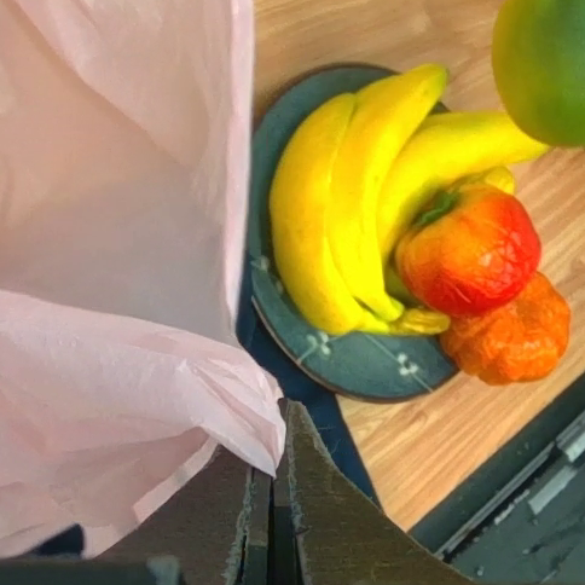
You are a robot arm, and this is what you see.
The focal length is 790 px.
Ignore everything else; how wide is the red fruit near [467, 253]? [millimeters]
About 67 millimeters.

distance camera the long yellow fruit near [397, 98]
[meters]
The depth is 0.422 meters.

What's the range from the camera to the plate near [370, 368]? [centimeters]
Approximately 48.0 centimeters.

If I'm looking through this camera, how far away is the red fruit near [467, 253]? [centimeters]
Estimated at 40.6 centimeters.

